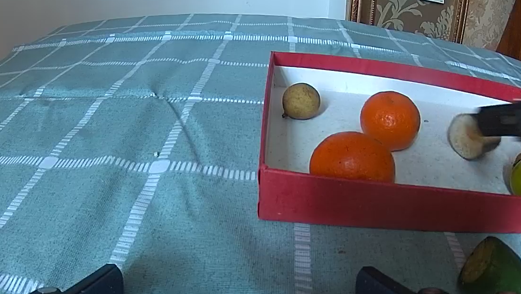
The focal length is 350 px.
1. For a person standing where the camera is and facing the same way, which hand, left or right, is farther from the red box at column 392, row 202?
left
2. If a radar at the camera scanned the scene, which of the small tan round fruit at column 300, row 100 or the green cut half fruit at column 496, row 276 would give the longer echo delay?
the small tan round fruit
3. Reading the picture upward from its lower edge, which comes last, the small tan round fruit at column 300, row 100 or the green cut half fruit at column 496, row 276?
the small tan round fruit
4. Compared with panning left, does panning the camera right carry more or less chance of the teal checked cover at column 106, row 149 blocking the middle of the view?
less
